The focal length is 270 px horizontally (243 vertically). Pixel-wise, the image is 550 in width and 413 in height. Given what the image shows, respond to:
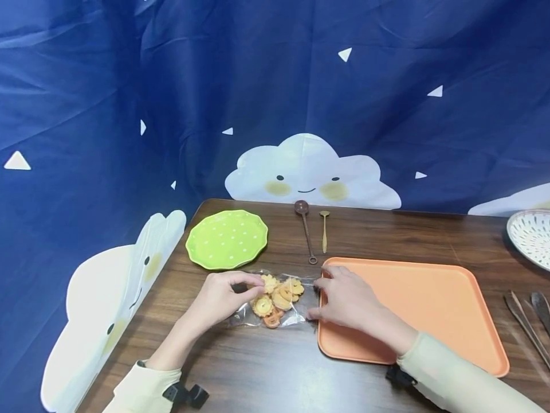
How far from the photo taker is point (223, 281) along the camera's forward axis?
1.618ft

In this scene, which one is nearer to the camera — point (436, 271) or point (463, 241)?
point (436, 271)

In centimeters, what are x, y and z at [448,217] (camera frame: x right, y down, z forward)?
(45.2, 3.2, 68.6)

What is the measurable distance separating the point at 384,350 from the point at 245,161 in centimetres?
52.7

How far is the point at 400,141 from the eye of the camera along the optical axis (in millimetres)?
541

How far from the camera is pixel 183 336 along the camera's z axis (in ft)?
1.469

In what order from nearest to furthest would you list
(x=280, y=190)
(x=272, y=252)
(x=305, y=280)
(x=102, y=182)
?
(x=102, y=182)
(x=305, y=280)
(x=272, y=252)
(x=280, y=190)

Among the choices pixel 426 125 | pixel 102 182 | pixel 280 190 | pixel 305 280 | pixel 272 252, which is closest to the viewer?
pixel 102 182

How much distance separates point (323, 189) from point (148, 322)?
512 mm

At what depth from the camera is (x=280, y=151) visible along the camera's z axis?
2.081ft

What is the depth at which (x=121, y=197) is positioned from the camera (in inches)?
16.85

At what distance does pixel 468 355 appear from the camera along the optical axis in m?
0.418

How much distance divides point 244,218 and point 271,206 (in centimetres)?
9.0

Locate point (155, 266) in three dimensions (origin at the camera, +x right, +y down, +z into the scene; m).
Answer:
(-0.264, 0.148, 0.623)

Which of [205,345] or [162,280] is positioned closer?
[205,345]

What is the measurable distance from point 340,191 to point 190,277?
16.82 inches

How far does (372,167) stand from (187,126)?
421 millimetres

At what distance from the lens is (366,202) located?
0.700 meters

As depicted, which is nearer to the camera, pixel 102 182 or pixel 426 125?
pixel 102 182

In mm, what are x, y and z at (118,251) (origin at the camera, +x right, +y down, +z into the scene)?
(-249, 80, 453)

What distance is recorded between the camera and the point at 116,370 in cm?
49.9

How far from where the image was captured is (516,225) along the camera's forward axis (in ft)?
1.990

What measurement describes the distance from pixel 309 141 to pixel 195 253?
39.5cm
